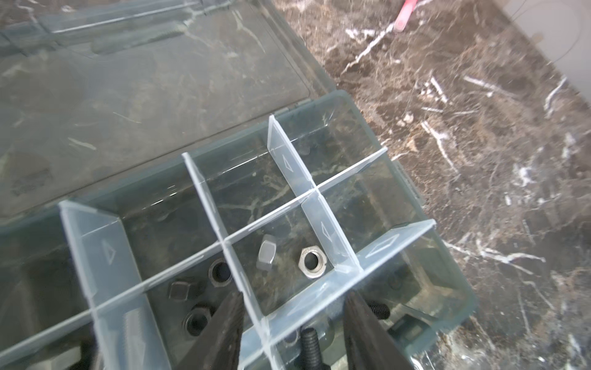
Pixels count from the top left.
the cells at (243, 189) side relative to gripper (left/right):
left
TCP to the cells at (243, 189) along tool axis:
4.6 in
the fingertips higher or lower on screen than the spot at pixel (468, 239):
lower
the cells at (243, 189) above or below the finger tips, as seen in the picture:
above
